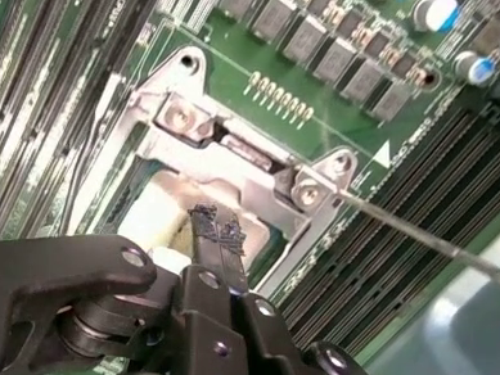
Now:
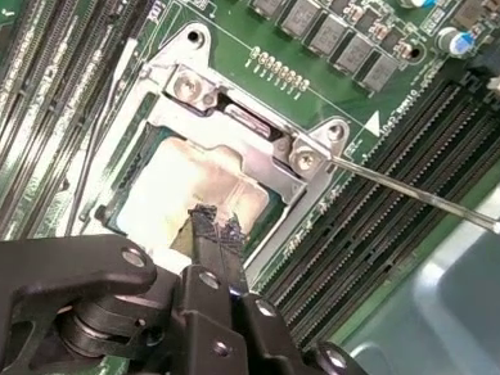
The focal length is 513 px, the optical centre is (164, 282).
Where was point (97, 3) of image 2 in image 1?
[80, 25]
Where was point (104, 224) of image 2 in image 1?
hidden
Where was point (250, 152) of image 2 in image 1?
[248, 185]
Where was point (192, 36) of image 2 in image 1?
[185, 61]
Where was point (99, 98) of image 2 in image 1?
[84, 127]
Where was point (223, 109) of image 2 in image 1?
[219, 140]
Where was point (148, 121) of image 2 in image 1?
[137, 153]
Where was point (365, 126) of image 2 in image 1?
[374, 157]
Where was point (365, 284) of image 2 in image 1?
[372, 322]
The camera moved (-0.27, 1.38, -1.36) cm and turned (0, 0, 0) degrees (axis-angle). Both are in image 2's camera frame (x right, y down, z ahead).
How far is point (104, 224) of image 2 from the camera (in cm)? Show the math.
In image 1: hidden, so can't triangulate
Estimated depth ≈ 18.3 cm
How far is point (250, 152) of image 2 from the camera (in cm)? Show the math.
In image 1: (248, 185)
Lens distortion: small
Corrected for the turn = (248, 185) rotated by (0, 0, 0) degrees = (248, 185)
Shift in y = 185 - 152 = 33 px
Pixels from centre = 185 - 282 = -97 px
Depth = (focal length · move down - pixels from centre · move ahead) / shift = (513 · 1.38 - (-97) · (-1.36)) / 33 = (707.94 - 131.92) / 33 = 576.02 / 33 = 17.5 cm
